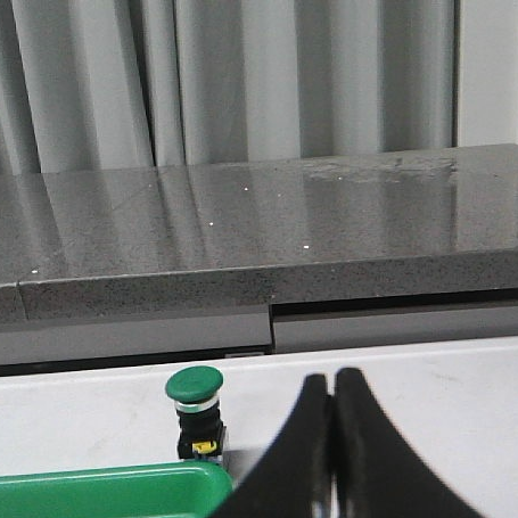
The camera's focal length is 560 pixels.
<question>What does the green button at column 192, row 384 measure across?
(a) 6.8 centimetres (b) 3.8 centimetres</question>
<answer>b</answer>
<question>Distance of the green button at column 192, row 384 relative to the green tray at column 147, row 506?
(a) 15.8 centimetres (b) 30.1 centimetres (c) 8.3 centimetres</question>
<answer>c</answer>
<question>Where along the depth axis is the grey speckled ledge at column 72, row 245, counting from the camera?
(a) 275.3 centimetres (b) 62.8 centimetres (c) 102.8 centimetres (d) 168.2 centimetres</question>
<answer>b</answer>
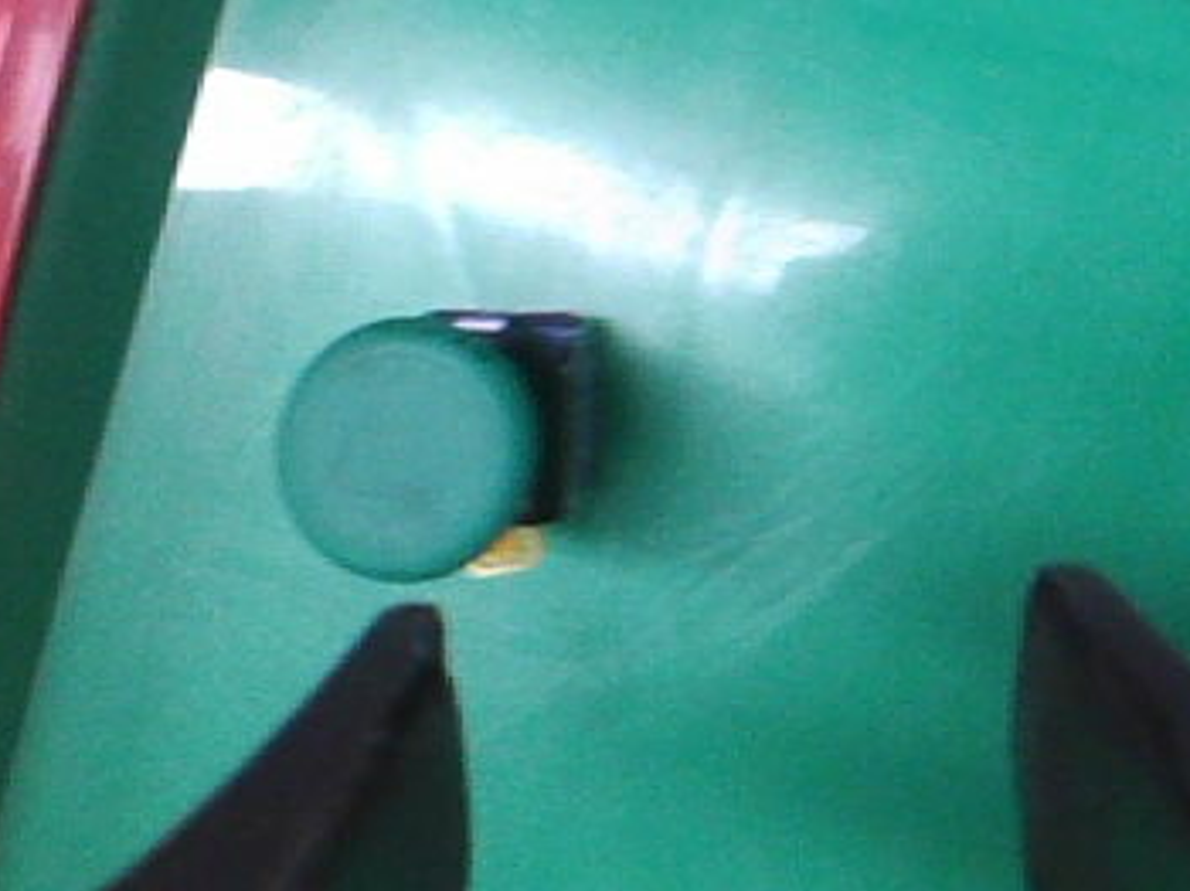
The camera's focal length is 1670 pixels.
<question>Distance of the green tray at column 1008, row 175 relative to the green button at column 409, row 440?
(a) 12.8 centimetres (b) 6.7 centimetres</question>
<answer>a</answer>
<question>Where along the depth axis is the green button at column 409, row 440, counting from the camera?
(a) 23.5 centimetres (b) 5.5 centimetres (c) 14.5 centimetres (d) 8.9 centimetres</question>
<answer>a</answer>
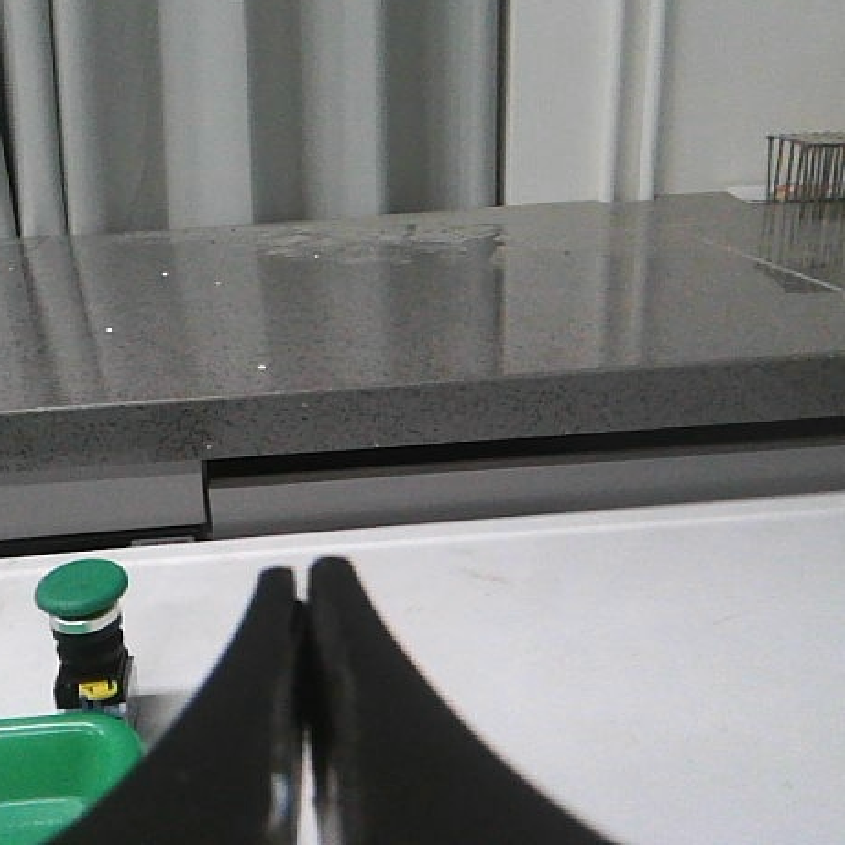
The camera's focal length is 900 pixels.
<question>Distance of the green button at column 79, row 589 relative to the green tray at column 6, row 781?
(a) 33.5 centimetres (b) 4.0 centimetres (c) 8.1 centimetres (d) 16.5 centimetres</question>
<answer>c</answer>
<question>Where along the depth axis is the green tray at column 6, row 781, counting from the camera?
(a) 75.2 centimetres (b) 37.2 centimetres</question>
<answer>b</answer>
